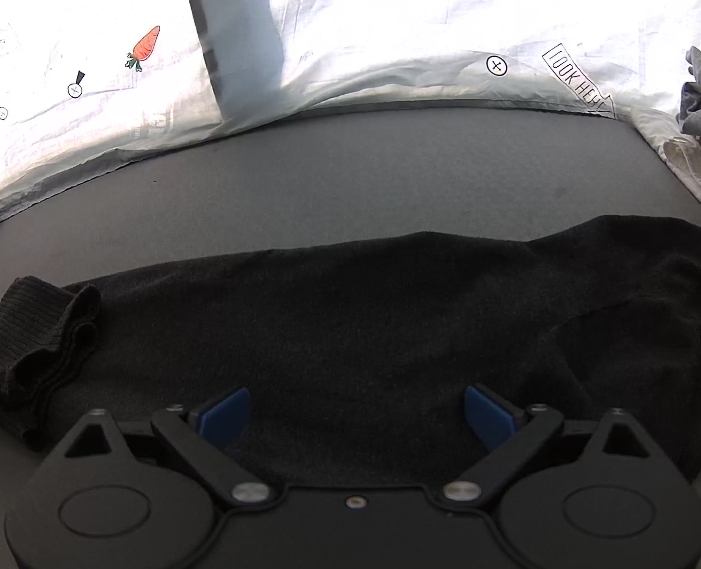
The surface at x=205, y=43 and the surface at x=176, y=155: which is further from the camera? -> The surface at x=176, y=155
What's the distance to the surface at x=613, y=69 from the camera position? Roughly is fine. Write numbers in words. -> Fourteen inches
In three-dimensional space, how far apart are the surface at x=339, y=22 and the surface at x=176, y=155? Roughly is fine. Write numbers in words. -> Ten inches
